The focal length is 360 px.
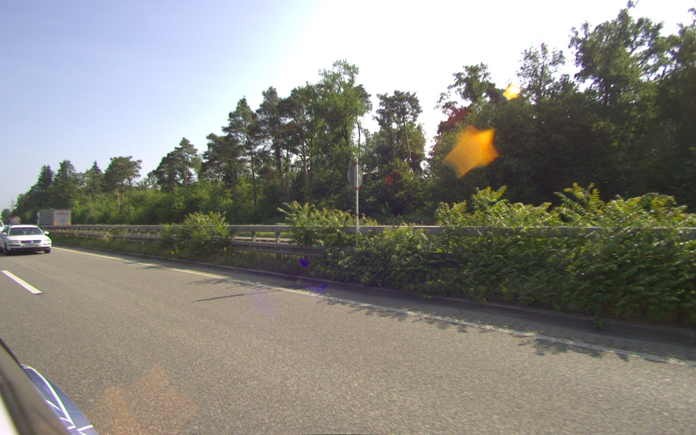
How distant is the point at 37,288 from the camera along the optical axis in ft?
28.3

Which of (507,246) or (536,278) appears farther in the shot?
(507,246)

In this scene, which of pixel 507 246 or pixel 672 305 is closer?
pixel 672 305

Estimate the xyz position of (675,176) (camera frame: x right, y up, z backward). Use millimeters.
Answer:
(24104, 2779, -26171)

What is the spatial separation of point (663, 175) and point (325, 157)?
3110cm

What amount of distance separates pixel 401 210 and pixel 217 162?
35.9 m

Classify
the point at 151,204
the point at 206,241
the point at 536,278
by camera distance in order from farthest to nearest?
the point at 151,204, the point at 206,241, the point at 536,278

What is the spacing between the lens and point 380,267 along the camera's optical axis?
7.34 m

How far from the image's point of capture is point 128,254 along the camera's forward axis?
16.6 m

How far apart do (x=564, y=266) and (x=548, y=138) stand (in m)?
35.0

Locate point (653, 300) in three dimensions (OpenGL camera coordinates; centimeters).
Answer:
(398, -105, -463)

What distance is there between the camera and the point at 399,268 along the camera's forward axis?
7.45 m

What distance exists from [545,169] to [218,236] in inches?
1292

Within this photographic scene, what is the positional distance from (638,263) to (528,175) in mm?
34786

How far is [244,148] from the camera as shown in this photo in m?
54.2

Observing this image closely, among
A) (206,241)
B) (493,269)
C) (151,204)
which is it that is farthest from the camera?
(151,204)

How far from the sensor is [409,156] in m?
64.3

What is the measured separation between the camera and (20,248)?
64.7 ft

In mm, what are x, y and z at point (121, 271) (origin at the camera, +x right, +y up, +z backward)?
(-6993, -1693, -11465)

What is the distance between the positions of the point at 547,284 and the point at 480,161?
113 ft

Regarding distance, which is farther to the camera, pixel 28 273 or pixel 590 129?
pixel 590 129

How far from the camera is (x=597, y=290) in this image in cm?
513

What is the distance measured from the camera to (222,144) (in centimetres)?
6355
